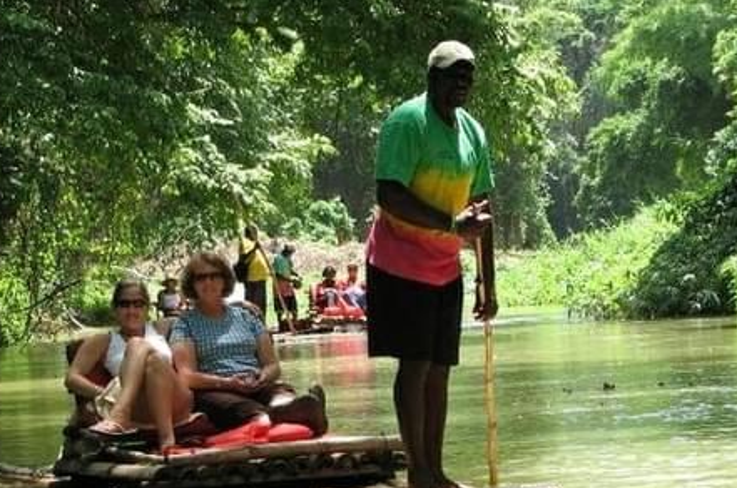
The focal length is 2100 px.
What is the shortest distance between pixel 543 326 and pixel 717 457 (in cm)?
2402

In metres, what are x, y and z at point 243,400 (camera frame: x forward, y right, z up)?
(11.15, -0.66, -0.83)

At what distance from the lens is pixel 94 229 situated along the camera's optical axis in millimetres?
41667

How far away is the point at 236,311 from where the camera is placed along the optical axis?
37.8 ft

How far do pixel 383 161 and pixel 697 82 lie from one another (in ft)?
217

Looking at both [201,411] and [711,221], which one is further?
[711,221]

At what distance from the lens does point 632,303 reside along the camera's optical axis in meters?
36.5

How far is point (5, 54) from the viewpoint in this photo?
22617 mm

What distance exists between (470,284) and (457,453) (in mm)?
48173

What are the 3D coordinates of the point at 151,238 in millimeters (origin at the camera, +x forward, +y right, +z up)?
(44516, -4585, 123)

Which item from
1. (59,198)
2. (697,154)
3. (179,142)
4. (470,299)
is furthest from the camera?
(697,154)

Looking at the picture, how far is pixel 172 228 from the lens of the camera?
46604 millimetres

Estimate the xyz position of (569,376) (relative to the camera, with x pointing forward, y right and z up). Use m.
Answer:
(19.82, 1.90, -1.26)

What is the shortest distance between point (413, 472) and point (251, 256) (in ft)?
70.1

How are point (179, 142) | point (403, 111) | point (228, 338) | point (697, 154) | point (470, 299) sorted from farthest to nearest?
point (697, 154), point (470, 299), point (179, 142), point (228, 338), point (403, 111)

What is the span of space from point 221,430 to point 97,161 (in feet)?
52.4

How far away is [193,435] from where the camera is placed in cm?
1116

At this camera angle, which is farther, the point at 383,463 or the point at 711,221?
the point at 711,221

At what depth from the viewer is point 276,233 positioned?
65.5m

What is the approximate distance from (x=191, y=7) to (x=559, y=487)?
54.1ft

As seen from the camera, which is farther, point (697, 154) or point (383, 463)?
point (697, 154)

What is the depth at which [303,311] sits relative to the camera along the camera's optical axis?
49.7 metres

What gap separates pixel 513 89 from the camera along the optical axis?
28.3 metres
